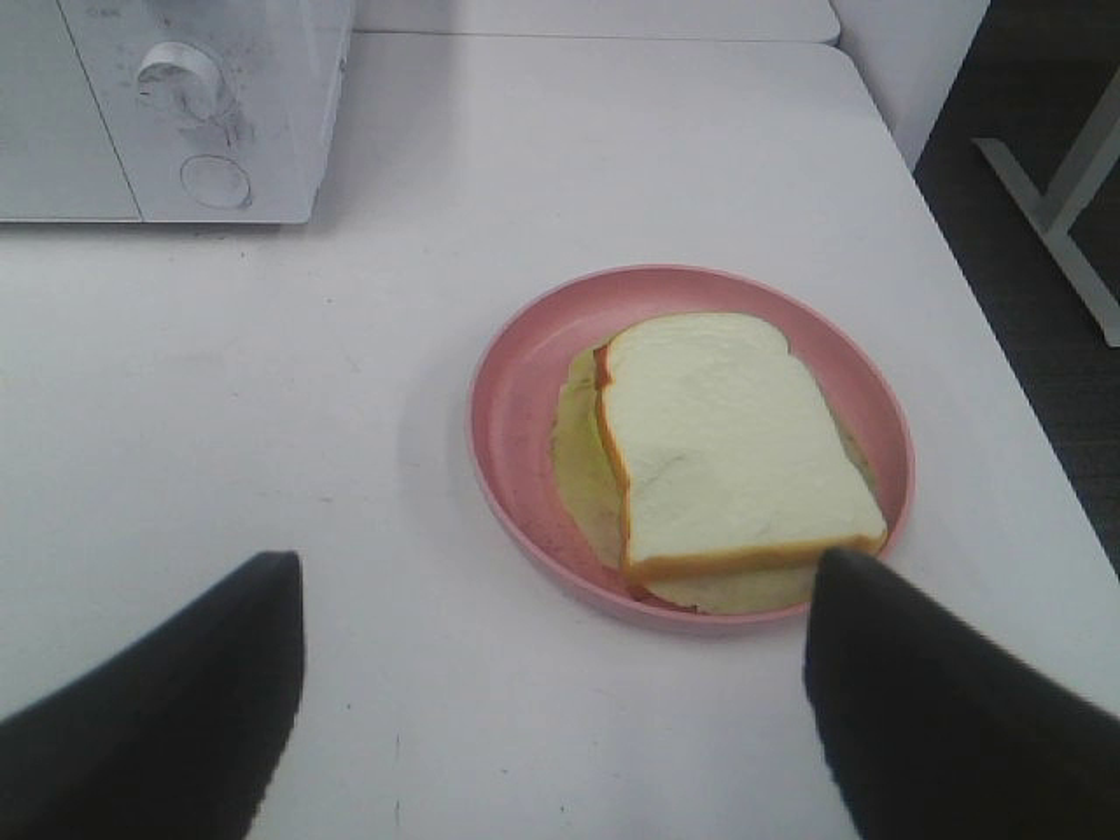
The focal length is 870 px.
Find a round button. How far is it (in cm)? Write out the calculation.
Location: (216, 182)
Edge pixels: (182, 182), (249, 182)
Apparent span = 249 - 182 = 67 px
Real span ≈ 3.5 cm
Distance = focal length × real span / apparent span = 870 × 3.5 / 67 = 45.4 cm
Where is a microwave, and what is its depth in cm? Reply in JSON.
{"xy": [149, 109], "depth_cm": 44.5}
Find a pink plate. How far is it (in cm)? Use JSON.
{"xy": [522, 368], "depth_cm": 45.1}
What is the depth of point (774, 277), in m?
0.524
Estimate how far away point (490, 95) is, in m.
0.632
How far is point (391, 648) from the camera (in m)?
0.365
